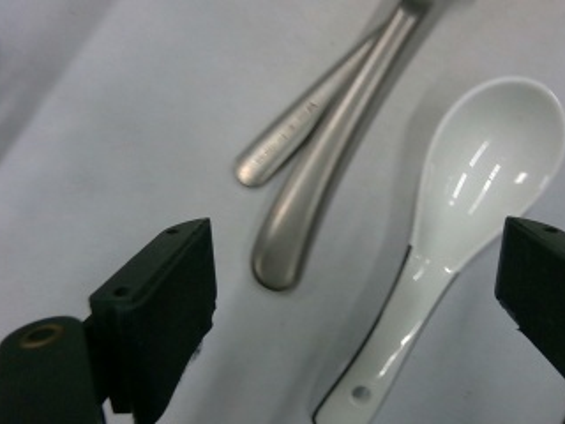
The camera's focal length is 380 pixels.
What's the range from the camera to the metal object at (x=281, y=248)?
13.6 centimetres
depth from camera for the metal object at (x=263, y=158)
14.0 centimetres
